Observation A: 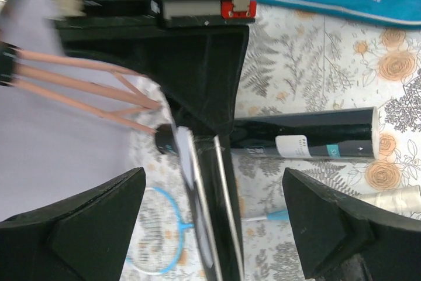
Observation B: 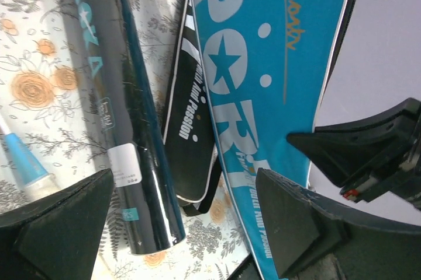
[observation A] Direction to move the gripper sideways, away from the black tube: left.
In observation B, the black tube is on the left.
